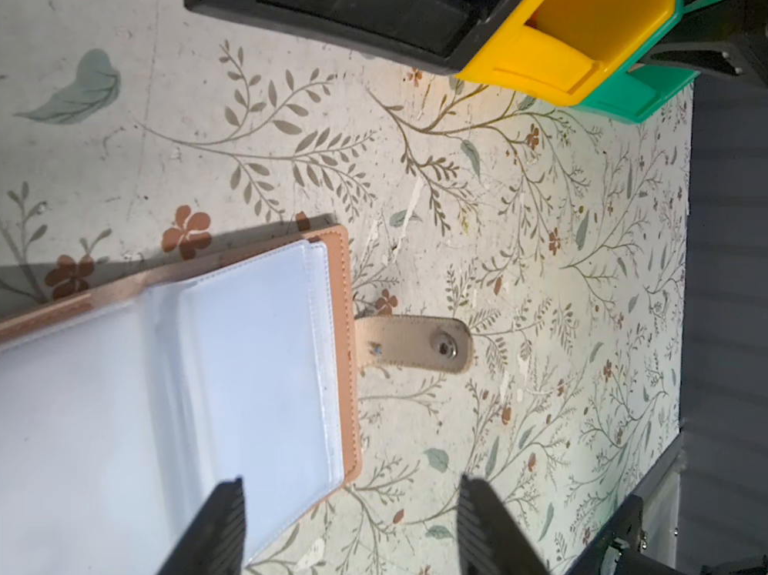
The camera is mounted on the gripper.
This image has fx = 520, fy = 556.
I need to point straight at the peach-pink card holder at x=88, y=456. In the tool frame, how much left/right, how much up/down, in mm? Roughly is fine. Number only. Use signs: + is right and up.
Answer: -72, -34
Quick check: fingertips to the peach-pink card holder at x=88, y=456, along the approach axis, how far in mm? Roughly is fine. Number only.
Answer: 38
